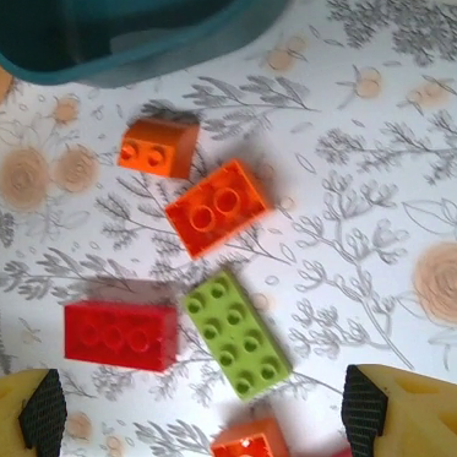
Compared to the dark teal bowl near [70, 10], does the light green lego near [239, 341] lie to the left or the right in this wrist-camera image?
Right
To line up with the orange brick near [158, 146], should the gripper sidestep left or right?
Left
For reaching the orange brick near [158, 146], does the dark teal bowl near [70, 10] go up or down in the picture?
Down
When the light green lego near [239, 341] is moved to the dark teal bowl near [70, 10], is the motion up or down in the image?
Up
